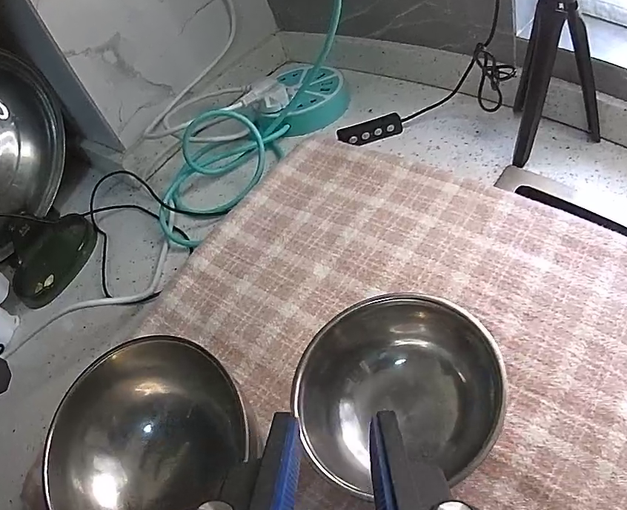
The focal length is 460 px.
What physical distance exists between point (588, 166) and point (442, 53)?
0.211m

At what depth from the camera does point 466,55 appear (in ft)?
1.535

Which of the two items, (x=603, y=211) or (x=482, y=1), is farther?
(x=482, y=1)

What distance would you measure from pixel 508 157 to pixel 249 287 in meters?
0.278

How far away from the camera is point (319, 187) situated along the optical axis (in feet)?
1.336

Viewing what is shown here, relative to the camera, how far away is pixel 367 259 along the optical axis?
34.2 centimetres

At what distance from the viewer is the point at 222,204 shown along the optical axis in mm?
482

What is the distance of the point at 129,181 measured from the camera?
1.821 ft

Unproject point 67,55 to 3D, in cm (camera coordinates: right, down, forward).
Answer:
(-27.2, -22.8, 42.1)

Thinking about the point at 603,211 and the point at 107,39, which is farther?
the point at 107,39

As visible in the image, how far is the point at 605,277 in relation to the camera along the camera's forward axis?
279 mm

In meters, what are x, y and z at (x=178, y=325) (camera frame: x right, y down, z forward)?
(-0.108, 0.055, 0.354)

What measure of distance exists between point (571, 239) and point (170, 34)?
0.501m

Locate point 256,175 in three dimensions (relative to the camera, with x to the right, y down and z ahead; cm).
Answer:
(-5.7, -8.1, 45.7)

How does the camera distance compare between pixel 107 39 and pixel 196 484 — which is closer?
pixel 196 484

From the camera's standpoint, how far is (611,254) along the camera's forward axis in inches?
11.33

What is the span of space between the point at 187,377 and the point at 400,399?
0.127 meters

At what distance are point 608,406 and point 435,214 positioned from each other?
0.197 meters

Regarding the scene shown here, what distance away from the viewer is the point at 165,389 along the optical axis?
0.264 m

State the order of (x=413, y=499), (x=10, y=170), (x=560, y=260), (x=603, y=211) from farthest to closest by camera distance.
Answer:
(x=10, y=170), (x=603, y=211), (x=560, y=260), (x=413, y=499)

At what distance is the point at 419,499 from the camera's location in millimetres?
79

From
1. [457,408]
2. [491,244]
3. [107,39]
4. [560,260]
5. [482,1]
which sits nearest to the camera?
[457,408]

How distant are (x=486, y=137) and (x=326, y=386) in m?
0.327
